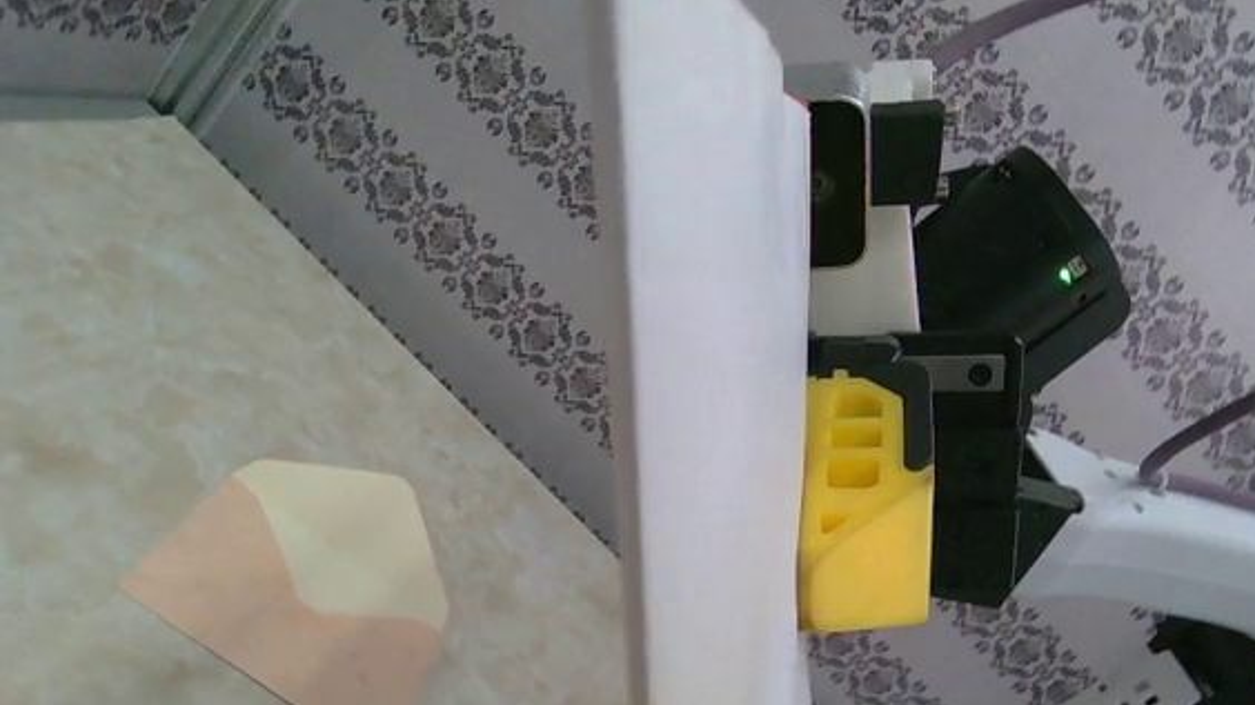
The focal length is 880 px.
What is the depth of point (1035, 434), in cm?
37.8
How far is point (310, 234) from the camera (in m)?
0.797
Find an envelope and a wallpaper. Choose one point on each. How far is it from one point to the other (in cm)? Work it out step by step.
Envelope: at (299, 572), depth ~ 51.3 cm
Wallpaper: at (1229, 125), depth ~ 65.3 cm
Difference across the image ~ 71.2 cm
Depth difference = 65.3 - 51.3 = 14.0 cm
Total distance = sqrt(difference across the image**2 + depth difference**2) = sqrt(71.2**2 + 14.0**2) = 72.6 cm
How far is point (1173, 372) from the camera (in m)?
0.728
